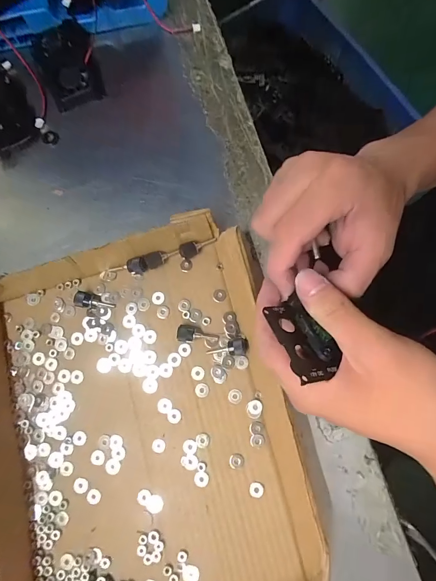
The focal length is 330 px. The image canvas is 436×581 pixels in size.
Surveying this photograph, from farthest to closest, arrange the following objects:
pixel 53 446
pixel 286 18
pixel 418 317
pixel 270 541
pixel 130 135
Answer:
pixel 286 18 → pixel 130 135 → pixel 418 317 → pixel 53 446 → pixel 270 541

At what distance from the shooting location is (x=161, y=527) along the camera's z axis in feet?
0.905

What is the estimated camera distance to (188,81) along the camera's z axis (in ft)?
1.183

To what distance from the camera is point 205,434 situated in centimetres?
28.7

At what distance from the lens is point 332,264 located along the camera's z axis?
0.230m

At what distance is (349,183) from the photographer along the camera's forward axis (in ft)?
0.598

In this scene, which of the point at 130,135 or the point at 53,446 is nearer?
the point at 53,446

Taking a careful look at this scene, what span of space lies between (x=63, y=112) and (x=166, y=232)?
0.192 m

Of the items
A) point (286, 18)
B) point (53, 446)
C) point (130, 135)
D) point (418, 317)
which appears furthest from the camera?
point (286, 18)

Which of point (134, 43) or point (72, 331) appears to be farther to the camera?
point (134, 43)

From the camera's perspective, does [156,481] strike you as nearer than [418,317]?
Yes

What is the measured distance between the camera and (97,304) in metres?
0.312

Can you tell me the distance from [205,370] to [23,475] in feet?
0.600

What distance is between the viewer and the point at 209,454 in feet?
0.929

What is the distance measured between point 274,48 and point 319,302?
1.040 metres

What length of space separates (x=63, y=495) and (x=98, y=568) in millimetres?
65

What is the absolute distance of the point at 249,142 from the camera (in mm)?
340

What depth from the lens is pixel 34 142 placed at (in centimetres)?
35.3

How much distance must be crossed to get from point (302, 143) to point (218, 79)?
0.662m

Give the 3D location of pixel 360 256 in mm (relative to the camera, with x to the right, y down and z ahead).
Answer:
(88, -21, 204)

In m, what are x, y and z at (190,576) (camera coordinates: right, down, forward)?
(-0.022, 0.231, 0.266)

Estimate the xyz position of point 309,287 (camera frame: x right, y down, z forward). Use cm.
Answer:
(5.4, -0.2, 19.7)

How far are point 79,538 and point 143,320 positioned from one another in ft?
0.620
